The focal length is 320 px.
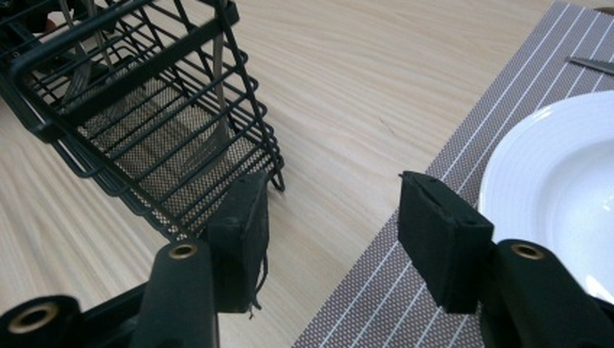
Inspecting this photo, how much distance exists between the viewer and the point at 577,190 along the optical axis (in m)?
0.19

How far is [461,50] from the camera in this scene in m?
0.28

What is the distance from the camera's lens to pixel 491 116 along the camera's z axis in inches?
9.34

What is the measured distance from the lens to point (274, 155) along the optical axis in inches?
7.38

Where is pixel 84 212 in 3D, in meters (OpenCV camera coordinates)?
(-0.165, 0.029, 0.233)

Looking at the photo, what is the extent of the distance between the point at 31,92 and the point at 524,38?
1.148 ft

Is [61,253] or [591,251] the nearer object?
[591,251]

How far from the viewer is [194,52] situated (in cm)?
32.7

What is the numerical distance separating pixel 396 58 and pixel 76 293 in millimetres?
305

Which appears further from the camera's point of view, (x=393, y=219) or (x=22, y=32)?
(x=22, y=32)

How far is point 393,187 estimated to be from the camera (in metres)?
0.21

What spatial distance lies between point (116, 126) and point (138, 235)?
11.3 cm

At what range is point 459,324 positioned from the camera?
0.544 ft

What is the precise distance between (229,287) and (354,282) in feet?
0.41

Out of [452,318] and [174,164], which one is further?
[174,164]

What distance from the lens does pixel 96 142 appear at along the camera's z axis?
0.27m

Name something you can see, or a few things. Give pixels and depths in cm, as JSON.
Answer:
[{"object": "caddy", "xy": [146, 109], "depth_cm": 28.3}, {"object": "plate", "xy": [558, 190], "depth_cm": 18.2}]

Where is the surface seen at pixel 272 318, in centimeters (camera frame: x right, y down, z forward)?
(-1.9, 8.2, 17.9)
